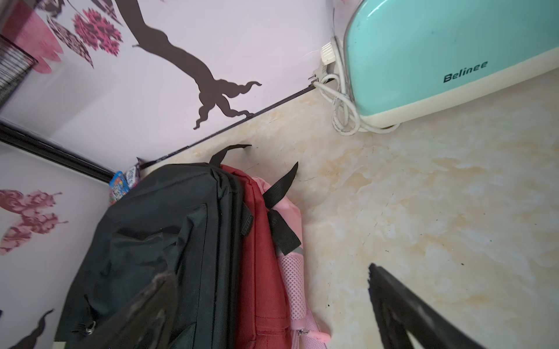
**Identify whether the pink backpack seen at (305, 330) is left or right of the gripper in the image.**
Hmm, right.

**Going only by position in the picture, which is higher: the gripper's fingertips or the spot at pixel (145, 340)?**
The gripper's fingertips are higher in the picture.

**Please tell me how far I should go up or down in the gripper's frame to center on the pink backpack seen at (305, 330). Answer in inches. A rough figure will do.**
Shift 7 inches down.

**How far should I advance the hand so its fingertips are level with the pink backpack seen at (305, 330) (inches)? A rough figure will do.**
The pink backpack seen at (305, 330): 3 inches.

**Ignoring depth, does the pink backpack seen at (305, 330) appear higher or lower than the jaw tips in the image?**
In the image, the pink backpack seen at (305, 330) appears lower than the jaw tips.

